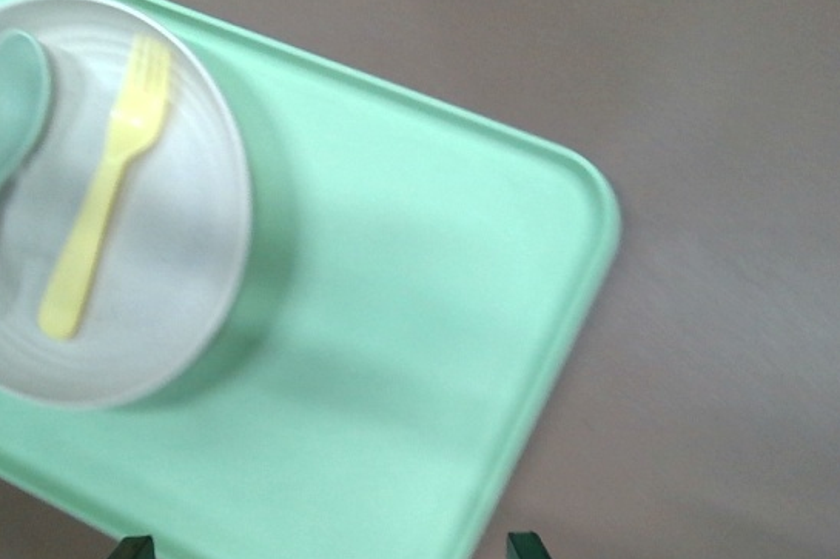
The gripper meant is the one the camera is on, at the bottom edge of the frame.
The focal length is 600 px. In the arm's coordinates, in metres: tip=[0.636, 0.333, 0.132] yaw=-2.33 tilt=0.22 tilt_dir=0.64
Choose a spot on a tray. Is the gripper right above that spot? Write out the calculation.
Tray: at (415, 404)
Spot straight below the gripper: (404, 430)
Offset right in the picture: about 0.006 m
Offset up in the picture: about 0.014 m
Picture right, in the arm's axes = (cos(yaw), sin(yaw)) = (cos(-2.33), sin(-2.33)) = (-0.688, -0.725)
Picture up, in the arm's axes = (-sin(yaw), cos(yaw)) = (0.725, -0.688)
Move = offset right * picture right + offset up * picture up = 0.006 * (-0.688, -0.725) + 0.014 * (0.725, -0.688) = (0.006, -0.014) m
New position = tip + move = (0.636, 0.333) + (0.006, -0.014) = (0.642, 0.319) m
Length of the move = sqrt(0.006^2 + (-0.014)^2) = 0.015 m
Lined up (within 0.02 m)? 0.015 < 0.02, so yes
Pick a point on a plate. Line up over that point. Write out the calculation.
Plate: at (168, 265)
Spot straight below the gripper: (404, 430)
Offset right in the picture: about -0.115 m
Offset up in the picture: about 0.082 m
Picture right, in the arm's axes = (cos(yaw), sin(yaw)) = (cos(-2.33), sin(-2.33)) = (-0.688, -0.725)
Picture up, in the arm's axes = (-sin(yaw), cos(yaw)) = (0.725, -0.688)
Move = offset right * picture right + offset up * picture up = -0.115 * (-0.688, -0.725) + 0.082 * (0.725, -0.688) = (0.139, 0.027) m
New position = tip + move = (0.636, 0.333) + (0.139, 0.027) = (0.775, 0.360) m
Length of the move = sqrt(0.139^2 + 0.027^2) = 0.142 m
Lined up to begin with (within 0.02 m)? 0.142 >= 0.02, so no
